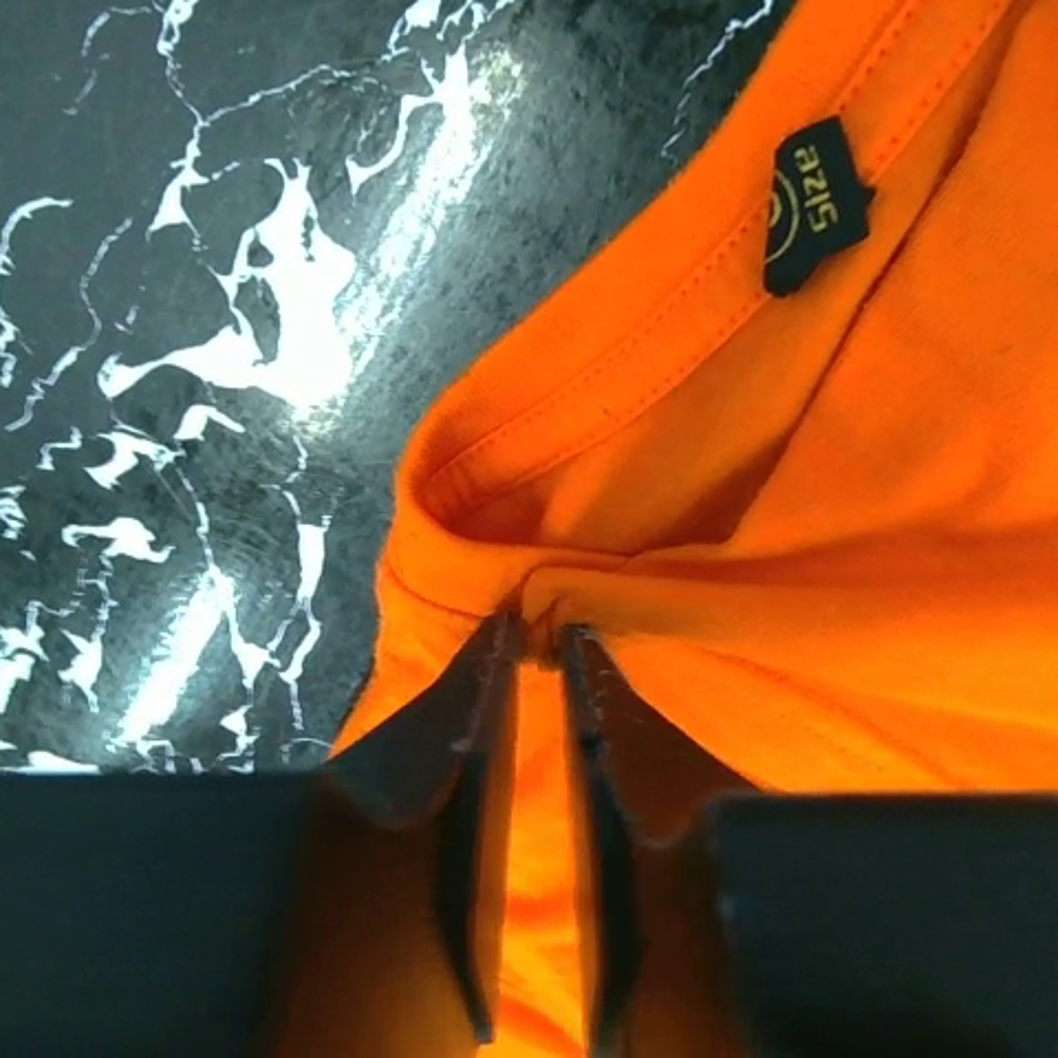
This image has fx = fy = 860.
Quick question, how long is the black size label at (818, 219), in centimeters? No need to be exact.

2cm

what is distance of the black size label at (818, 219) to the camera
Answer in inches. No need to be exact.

5in

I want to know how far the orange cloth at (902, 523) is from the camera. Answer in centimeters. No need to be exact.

13cm

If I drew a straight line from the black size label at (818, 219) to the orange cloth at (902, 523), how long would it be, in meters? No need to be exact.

0.05m

